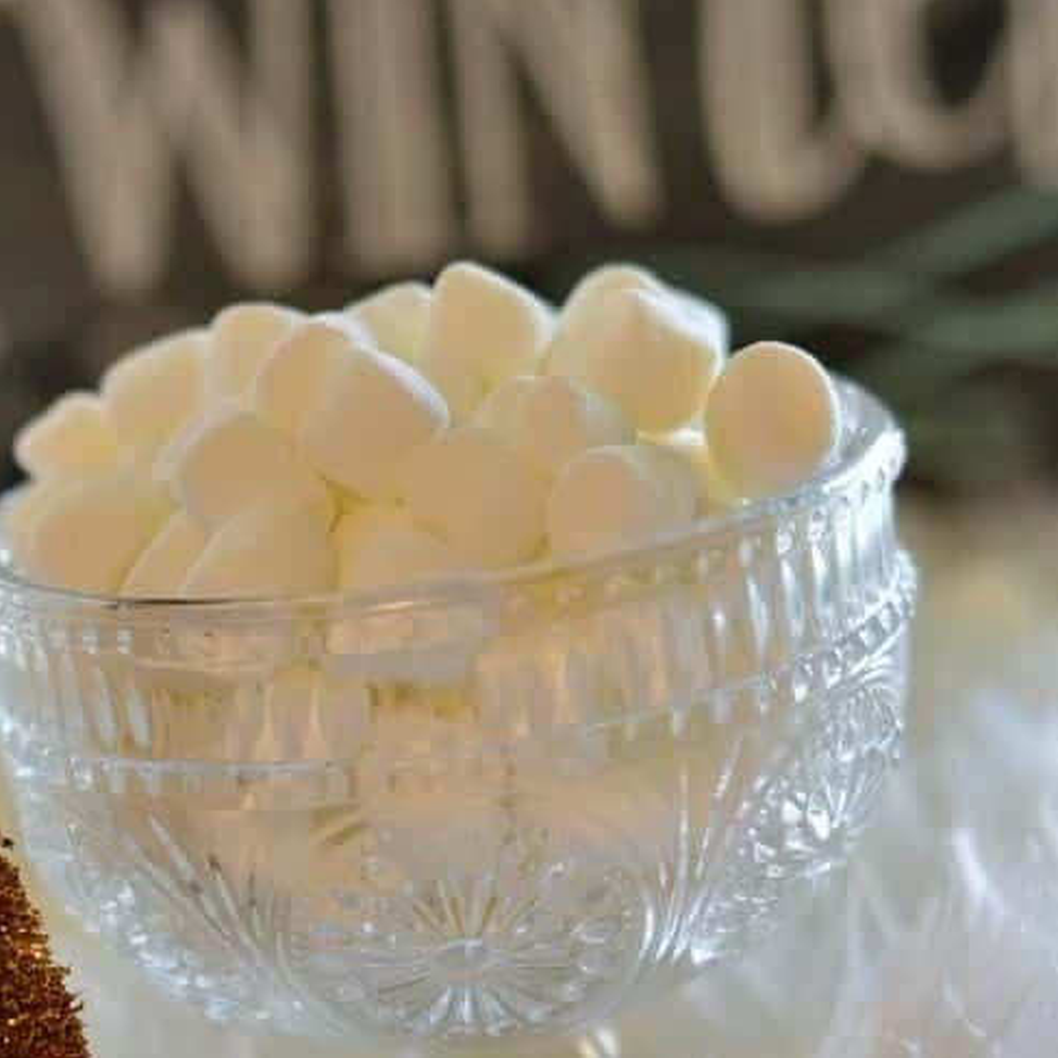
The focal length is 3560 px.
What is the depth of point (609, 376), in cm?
36.5
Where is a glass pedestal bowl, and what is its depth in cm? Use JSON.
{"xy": [465, 787], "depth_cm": 35.2}
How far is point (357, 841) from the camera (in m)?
0.35
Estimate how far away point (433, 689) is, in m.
0.35
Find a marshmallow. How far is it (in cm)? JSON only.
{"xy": [648, 287], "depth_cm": 37.8}
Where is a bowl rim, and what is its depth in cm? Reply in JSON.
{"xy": [455, 589], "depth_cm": 34.7}
